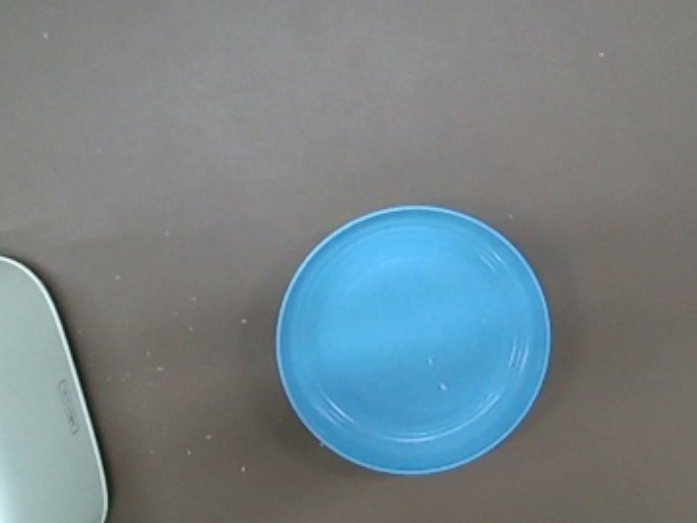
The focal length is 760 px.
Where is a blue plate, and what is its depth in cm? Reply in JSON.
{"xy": [414, 330], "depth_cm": 56.3}
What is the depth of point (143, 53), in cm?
53.5
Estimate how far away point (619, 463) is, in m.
0.590
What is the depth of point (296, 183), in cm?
55.2
